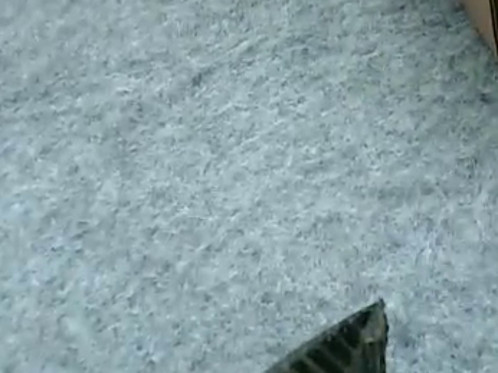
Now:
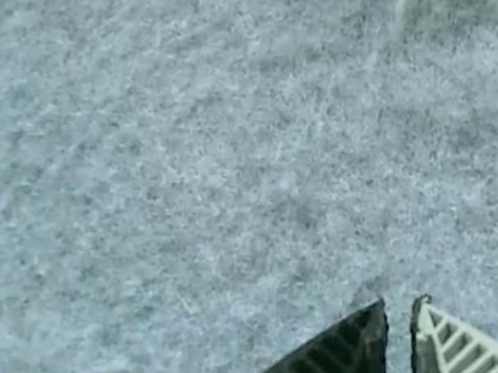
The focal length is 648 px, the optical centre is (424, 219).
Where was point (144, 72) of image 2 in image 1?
[274, 188]
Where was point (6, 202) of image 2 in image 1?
[133, 290]
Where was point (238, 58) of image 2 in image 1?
[359, 185]
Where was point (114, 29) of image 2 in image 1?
[252, 148]
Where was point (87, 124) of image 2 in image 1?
[216, 228]
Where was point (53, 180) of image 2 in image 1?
[179, 276]
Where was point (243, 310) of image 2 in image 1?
out of view
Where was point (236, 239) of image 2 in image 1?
hidden
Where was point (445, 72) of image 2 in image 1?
out of view
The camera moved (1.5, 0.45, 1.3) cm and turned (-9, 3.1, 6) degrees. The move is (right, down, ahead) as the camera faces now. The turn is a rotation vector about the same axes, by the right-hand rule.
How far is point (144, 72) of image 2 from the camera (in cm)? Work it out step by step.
Same point in image 1: (274, 188)
Lens distortion: small
Without the rotation = (274, 188) rotated by (9, -3.1, -6) degrees = (225, 102)
Disparity in x = 225 - 144 = 81 px
Pixels from centre = 225 - 424 = -199 px
Depth = (focal length · move right - pixels from centre · move ahead) / disparity = (648 · 1.5 - (-199) · 1.3) / 81 = (972 - (-258.7)) / 81 = 1230.7 / 81 = 15.2 cm
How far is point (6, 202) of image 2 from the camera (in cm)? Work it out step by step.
Same point in image 1: (133, 290)
Lens distortion: small
Without the rotation = (133, 290) rotated by (9, -3.1, -6) degrees = (96, 221)
Disparity in x = 96 - 6 = 90 px
Pixels from centre = 96 - 424 = -328 px
Depth = (focal length · move right - pixels from centre · move ahead) / disparity = (648 · 1.5 - (-328) · 1.3) / 90 = (972 - (-426.4)) / 90 = 1398.4 / 90 = 15.5 cm
